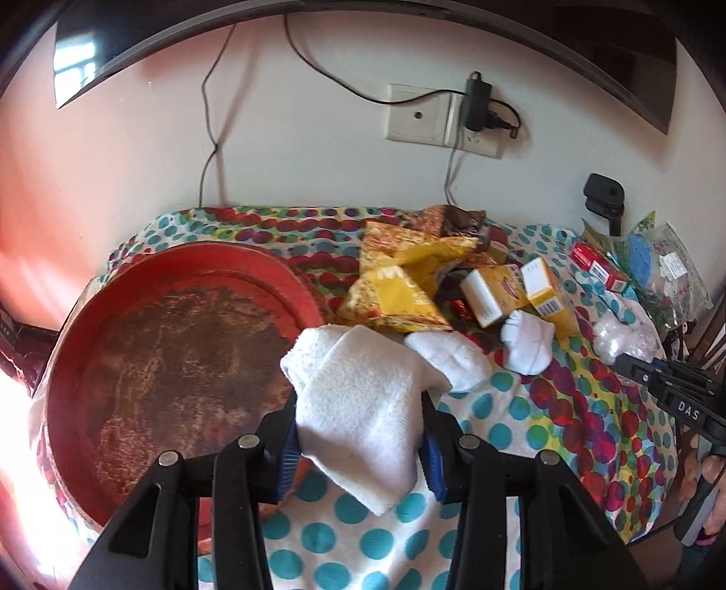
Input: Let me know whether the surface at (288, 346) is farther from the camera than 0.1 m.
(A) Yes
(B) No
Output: A
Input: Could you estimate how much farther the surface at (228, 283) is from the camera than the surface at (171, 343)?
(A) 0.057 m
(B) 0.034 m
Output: A
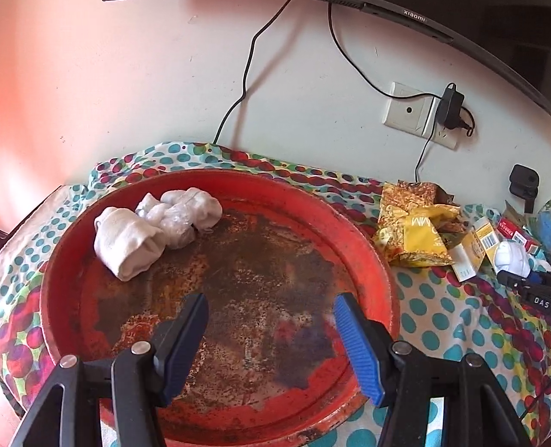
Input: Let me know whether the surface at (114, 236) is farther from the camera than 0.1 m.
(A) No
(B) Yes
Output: B
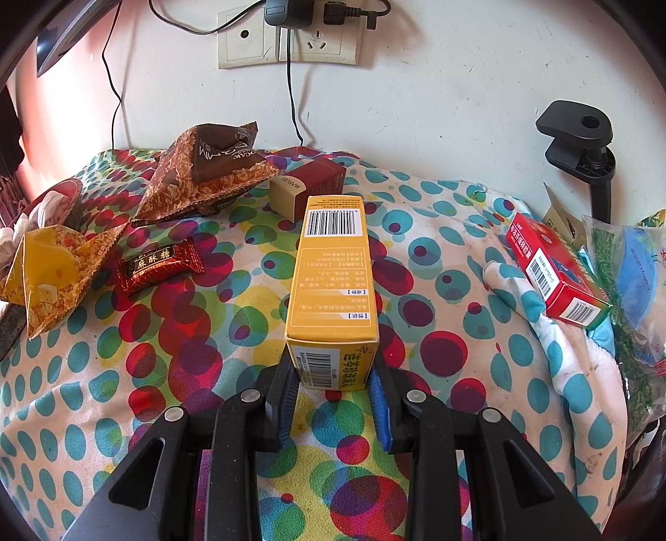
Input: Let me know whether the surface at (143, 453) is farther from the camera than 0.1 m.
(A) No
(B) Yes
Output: A
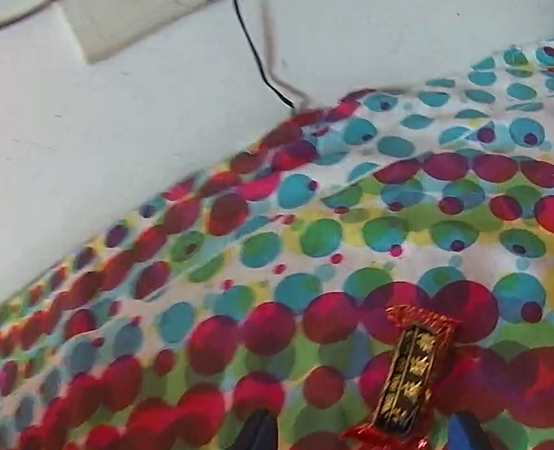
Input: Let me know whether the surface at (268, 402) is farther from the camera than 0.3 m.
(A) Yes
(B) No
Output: B
